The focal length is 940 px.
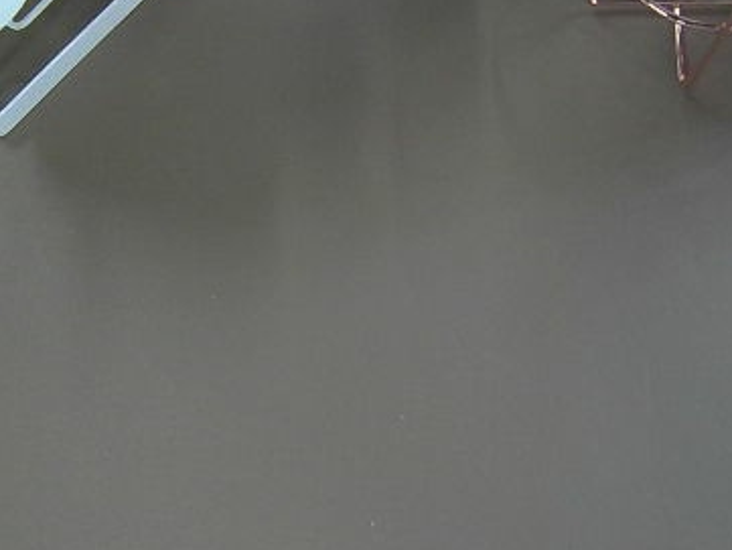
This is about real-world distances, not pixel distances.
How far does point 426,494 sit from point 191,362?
119 millimetres

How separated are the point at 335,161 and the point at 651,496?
0.206 metres

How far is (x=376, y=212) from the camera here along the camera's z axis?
434mm

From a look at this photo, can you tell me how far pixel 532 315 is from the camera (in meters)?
0.417

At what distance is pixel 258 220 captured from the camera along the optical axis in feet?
1.432

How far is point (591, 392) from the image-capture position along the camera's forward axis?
0.408 metres

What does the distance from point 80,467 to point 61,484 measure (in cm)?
1.0

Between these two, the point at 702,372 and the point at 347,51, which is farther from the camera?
the point at 347,51

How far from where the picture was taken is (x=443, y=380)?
1.357 ft

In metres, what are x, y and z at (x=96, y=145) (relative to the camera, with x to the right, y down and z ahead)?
(-0.125, -0.060, 0.451)

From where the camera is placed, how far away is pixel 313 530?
40.3 cm

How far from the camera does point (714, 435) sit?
400 mm

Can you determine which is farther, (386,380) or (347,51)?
(347,51)

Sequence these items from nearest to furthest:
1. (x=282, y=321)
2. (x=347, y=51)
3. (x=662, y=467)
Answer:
1. (x=662, y=467)
2. (x=282, y=321)
3. (x=347, y=51)

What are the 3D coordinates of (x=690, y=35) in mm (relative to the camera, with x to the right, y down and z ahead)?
(154, -113, 442)

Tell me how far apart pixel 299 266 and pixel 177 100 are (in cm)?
10.0

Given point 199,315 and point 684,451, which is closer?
point 684,451

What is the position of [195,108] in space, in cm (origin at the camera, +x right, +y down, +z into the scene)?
(-8.0, -7.8, 45.1)

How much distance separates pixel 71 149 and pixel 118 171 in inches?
0.99

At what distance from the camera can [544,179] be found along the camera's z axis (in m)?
0.432

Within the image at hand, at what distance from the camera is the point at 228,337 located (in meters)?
0.425

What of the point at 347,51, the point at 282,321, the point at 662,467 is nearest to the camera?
the point at 662,467

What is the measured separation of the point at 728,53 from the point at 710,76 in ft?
0.048
